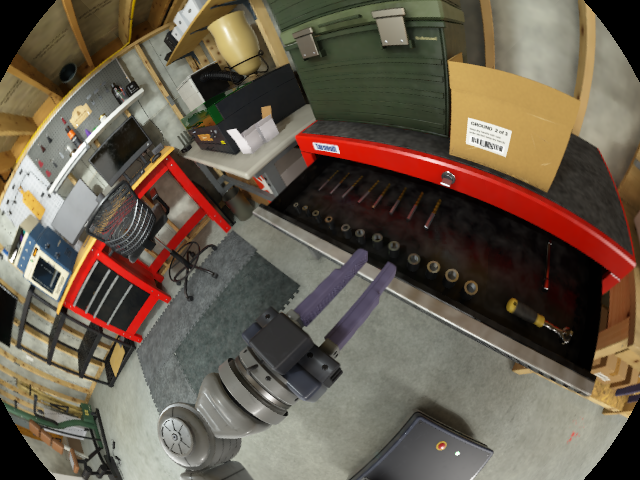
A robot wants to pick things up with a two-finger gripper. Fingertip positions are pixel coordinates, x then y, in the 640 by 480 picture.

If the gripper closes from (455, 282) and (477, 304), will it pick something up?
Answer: No

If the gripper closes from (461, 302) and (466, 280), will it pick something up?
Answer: Yes

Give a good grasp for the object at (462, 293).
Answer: [[458, 285], [475, 300]]

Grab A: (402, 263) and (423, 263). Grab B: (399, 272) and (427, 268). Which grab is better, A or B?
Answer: A

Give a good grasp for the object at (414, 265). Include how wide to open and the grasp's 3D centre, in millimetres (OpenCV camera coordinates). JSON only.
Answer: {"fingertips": [[402, 263], [423, 266]], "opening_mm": 46, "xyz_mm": [198, 53, 426]}

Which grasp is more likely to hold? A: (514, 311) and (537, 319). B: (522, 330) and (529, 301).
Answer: B

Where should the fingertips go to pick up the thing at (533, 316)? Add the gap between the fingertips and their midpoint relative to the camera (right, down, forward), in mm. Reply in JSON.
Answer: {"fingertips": [[537, 307], [538, 338]], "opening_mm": 67, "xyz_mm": [443, 168, 249]}

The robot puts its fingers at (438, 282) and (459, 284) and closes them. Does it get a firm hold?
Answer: Yes

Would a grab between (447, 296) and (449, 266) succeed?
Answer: Yes

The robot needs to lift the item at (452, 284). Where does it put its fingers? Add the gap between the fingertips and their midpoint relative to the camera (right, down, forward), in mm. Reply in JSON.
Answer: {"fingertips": [[446, 296], [451, 266]], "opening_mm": 70, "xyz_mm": [263, 83, 378]}

